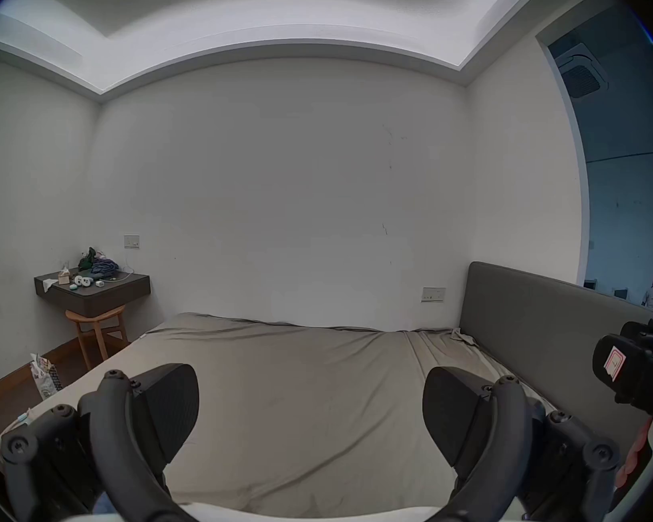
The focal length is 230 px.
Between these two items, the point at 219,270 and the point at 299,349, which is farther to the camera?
the point at 219,270

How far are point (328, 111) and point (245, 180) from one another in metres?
0.68

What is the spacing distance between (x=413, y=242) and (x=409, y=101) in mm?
976

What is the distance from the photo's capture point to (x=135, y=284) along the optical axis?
1.17 m

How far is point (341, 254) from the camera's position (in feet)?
4.46

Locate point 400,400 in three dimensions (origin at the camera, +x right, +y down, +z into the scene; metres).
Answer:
(0.290, 0.536, 0.743)

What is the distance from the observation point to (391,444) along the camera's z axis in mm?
529

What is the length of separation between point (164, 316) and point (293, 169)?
4.551ft

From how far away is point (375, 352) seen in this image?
114.1cm

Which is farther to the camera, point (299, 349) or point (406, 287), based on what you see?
point (406, 287)

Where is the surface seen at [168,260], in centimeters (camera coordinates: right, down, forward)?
(-108.1, -0.6, 131.2)

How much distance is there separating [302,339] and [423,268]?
2.863ft

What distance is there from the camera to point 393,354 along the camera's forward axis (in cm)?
111.5

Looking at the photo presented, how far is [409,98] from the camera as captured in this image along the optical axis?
1.24m

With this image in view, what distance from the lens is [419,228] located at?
4.462ft

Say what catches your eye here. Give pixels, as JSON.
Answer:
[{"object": "grey headboard", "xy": [544, 320]}, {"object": "wooden stool", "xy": [96, 328]}, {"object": "cluttered wall shelf", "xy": [93, 289]}]

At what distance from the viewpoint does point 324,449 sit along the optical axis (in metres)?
0.51
